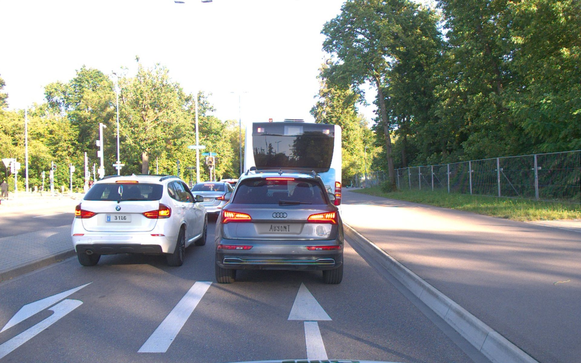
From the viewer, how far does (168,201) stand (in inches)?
319

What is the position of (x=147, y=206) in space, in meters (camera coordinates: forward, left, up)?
(7.60, 2.30, -0.42)

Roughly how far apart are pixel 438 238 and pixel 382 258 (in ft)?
7.25

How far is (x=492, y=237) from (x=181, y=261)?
21.9 ft

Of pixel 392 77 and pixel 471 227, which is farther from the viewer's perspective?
pixel 392 77

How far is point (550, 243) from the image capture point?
9542 millimetres

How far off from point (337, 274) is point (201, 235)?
455 centimetres

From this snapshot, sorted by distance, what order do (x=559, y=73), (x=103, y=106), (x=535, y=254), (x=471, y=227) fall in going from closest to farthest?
(x=535, y=254), (x=471, y=227), (x=559, y=73), (x=103, y=106)

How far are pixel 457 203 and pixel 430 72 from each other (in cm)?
2062

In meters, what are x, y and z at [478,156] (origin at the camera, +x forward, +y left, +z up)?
(28.23, -10.61, 1.19)

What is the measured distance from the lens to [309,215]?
6515mm

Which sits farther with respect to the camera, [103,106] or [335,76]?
[103,106]

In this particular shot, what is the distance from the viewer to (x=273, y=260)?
6.48m

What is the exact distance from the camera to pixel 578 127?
1840 centimetres

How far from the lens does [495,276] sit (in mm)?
6753

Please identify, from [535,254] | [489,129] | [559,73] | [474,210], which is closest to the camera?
[535,254]

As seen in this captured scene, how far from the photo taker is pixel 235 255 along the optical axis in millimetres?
6482

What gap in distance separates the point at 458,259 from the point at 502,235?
328 cm

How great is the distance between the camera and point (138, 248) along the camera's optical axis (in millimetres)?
7637

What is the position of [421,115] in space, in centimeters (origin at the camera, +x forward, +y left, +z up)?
(3878, -1000, 475)

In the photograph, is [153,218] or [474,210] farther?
[474,210]

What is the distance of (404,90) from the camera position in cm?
4067

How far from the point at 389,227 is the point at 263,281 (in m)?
7.45
